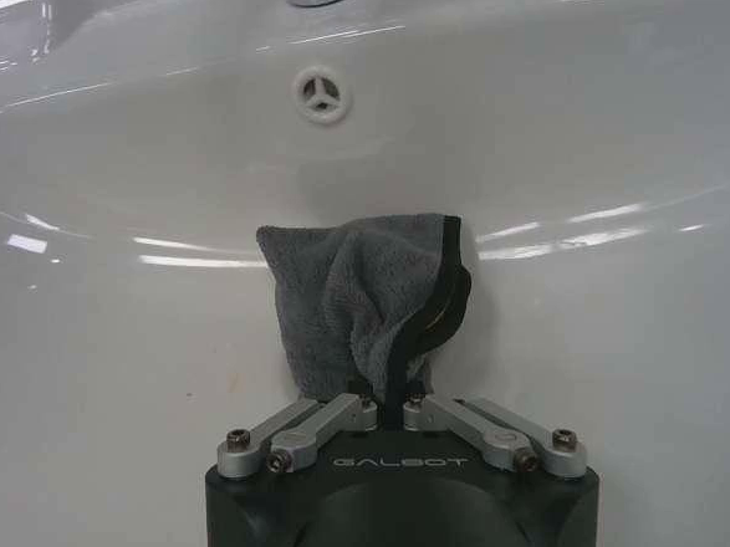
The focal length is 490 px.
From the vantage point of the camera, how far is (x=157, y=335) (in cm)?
27.4

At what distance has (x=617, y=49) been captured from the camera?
0.185m

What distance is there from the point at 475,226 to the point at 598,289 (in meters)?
0.062

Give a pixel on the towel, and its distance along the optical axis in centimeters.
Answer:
(360, 303), 18.7 centimeters

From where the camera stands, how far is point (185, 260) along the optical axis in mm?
283

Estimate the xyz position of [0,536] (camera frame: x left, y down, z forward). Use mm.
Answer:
(194, 140, 250)

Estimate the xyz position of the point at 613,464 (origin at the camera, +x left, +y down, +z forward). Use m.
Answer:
(-0.102, 0.079, 0.197)

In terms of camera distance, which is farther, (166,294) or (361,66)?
(166,294)

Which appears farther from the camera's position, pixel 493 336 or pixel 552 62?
pixel 493 336

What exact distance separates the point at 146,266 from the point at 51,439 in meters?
0.109

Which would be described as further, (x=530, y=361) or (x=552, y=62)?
(x=530, y=361)

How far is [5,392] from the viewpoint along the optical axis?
280mm

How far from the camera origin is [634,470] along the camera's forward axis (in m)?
0.193

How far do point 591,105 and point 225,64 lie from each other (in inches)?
6.35

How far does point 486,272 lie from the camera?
235mm

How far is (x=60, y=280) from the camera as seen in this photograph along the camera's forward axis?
0.966 ft

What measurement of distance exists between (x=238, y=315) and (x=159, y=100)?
0.120m

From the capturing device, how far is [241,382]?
0.836 feet

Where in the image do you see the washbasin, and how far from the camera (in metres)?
(118, 124), 0.251 metres
